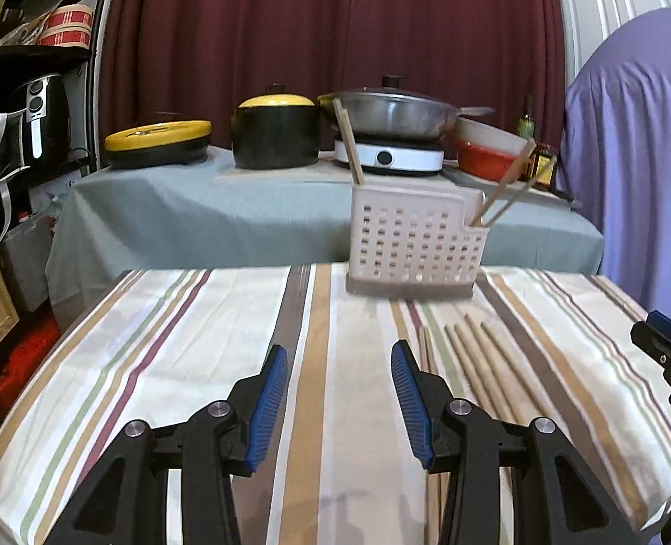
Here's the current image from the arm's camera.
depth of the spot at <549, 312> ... 14.2 in
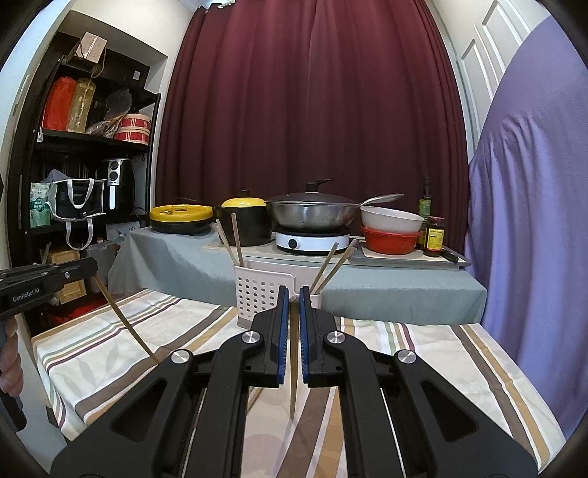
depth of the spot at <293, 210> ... 26.0 in
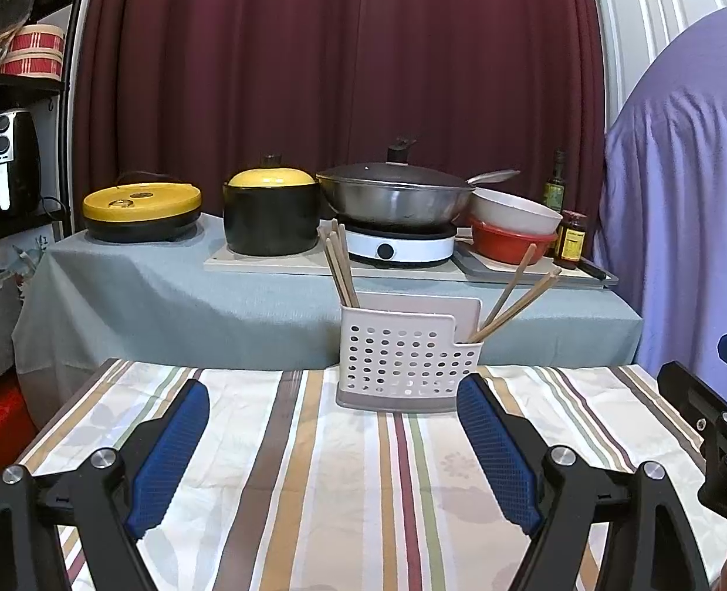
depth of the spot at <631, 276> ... 30.3 in
